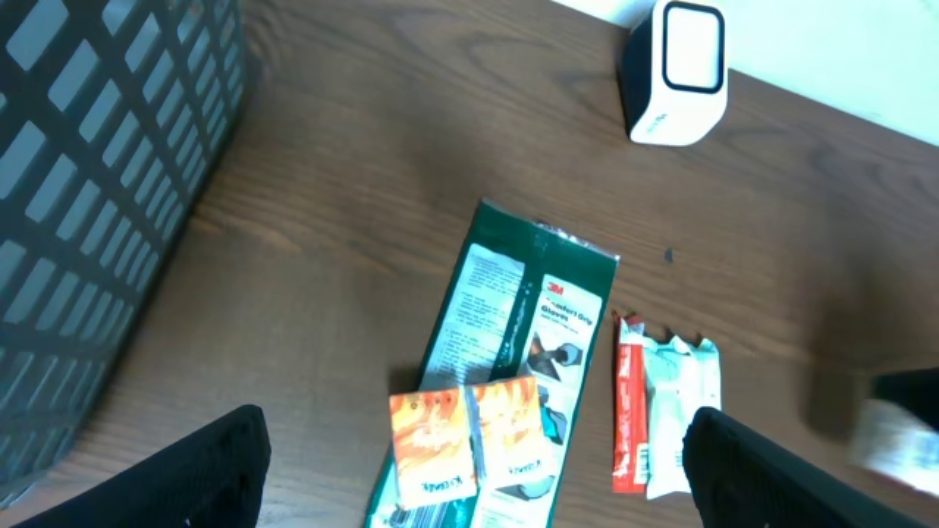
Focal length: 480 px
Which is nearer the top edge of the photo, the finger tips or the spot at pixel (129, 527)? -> the finger tips
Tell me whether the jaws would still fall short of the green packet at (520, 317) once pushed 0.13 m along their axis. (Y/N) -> Y
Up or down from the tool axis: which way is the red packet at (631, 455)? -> down
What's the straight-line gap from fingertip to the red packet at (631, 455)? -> approx. 0.351 m
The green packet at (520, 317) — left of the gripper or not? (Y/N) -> N
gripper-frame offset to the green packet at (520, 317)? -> 0.039 m right, 0.146 m down and 0.274 m forward
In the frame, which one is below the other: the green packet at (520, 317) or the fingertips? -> the fingertips
